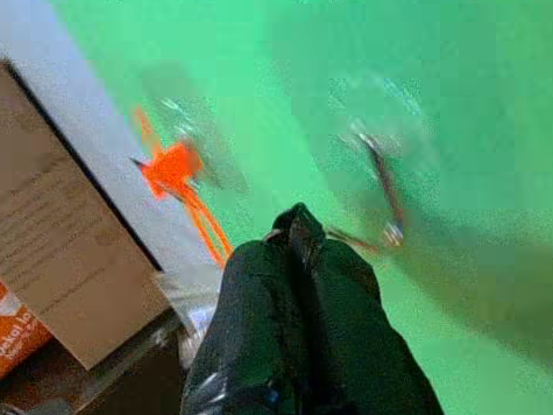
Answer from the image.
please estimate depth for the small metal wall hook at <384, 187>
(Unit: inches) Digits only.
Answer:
4.1
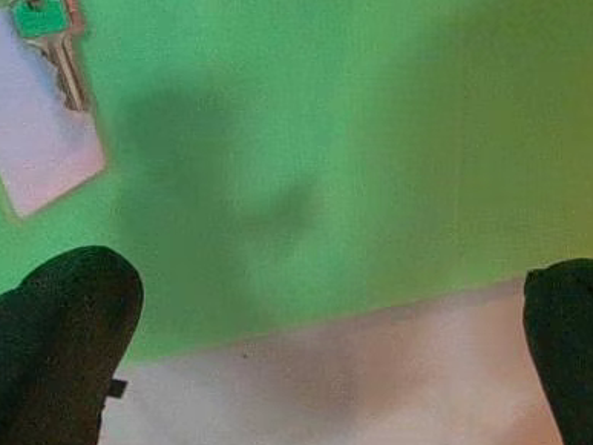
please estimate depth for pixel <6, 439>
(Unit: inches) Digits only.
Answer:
2.3
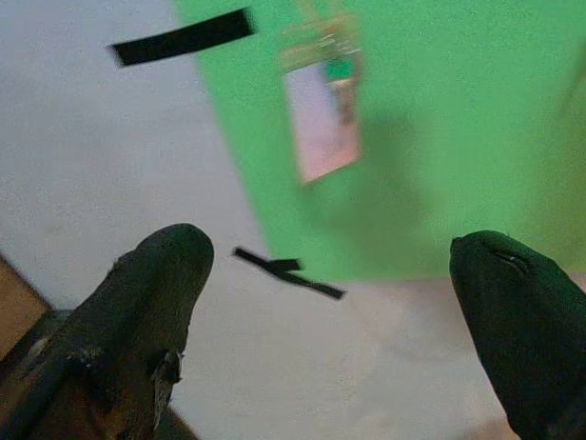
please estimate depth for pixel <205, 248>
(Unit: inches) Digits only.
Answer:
3.9
